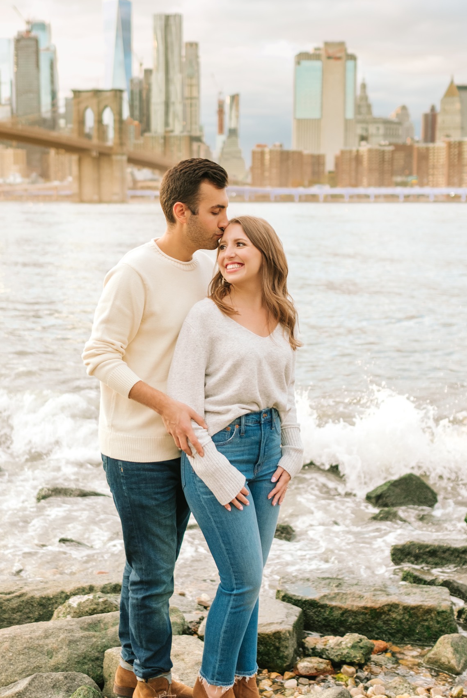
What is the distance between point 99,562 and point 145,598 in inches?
74.5

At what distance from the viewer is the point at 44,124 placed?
134 ft

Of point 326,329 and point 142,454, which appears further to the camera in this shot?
point 326,329

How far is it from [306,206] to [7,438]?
6046 centimetres

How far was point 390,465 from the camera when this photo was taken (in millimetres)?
5934

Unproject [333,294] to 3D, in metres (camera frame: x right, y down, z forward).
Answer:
(2.22, -1.22, 17.49)

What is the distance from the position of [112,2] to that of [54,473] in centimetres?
5393

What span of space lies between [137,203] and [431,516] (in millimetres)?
43010

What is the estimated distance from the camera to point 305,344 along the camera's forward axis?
39.3 feet

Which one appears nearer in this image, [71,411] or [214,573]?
[214,573]

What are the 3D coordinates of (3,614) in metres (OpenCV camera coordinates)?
(-0.86, 0.99, 2.91)

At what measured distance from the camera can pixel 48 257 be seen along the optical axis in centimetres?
2588

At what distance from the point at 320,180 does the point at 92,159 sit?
17.4m

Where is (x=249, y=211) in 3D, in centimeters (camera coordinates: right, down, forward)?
(95, -813, 4597)

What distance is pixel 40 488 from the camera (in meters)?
5.06

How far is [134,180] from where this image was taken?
4202 centimetres

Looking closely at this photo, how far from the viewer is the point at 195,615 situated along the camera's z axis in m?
2.97

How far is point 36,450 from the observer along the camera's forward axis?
6166mm

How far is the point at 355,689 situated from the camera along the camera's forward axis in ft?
8.49

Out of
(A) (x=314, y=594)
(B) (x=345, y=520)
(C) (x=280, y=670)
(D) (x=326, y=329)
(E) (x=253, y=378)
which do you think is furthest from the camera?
(D) (x=326, y=329)

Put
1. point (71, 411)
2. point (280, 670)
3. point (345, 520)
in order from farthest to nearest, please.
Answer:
point (71, 411) → point (345, 520) → point (280, 670)

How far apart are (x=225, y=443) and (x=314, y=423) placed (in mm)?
5365
